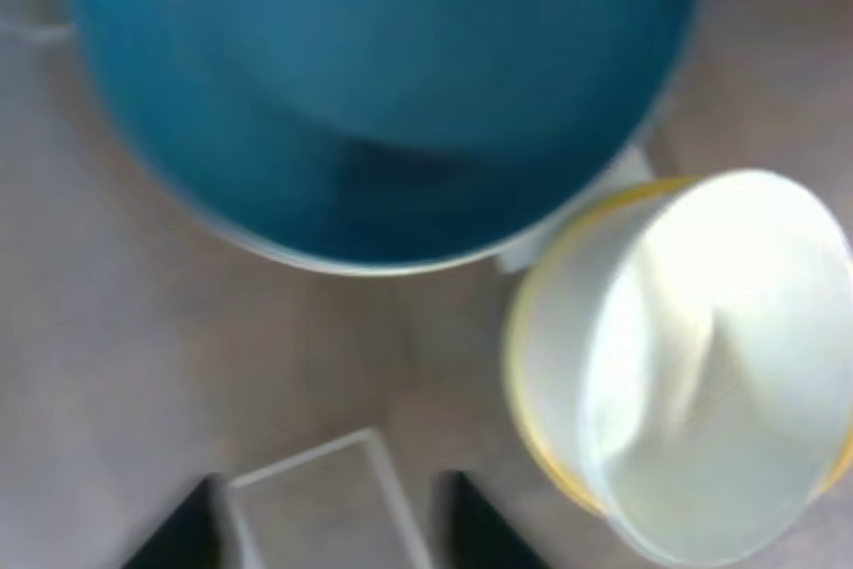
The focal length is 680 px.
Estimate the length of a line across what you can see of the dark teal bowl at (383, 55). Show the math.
Physical span ~ 18.8 cm
Edge pixels: (97, 80), (663, 80)
Span in pixels = 663 - 97 = 566 px
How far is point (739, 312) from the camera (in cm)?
24.8
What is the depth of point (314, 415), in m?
0.29
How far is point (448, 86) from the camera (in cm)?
25.9
